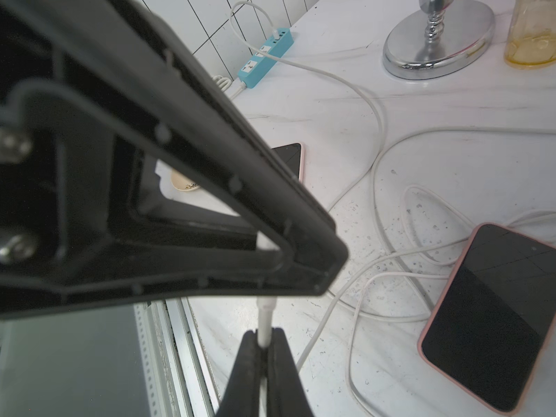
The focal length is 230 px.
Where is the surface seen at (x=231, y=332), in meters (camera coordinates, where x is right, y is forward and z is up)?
(-0.069, 0.335, -0.167)

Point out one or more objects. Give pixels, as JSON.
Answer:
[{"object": "cable", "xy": [264, 325]}]

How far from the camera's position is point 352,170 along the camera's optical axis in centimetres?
37.3

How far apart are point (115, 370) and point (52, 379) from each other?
0.17m

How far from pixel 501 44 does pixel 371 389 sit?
484 millimetres

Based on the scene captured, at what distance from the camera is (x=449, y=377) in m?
0.22

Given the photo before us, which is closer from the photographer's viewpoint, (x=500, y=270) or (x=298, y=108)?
(x=500, y=270)

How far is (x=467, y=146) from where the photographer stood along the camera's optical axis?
0.32 m

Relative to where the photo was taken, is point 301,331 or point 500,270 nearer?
point 500,270

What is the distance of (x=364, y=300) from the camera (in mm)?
288

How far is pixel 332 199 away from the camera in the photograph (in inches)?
14.35

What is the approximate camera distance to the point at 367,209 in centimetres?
33.6

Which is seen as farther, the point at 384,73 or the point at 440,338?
the point at 384,73

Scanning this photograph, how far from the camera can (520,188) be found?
0.28m

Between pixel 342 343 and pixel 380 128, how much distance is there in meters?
0.30

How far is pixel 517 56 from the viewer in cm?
33.4

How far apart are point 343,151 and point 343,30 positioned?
13.26 inches

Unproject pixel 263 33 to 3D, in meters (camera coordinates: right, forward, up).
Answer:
(-0.045, 0.669, 0.467)
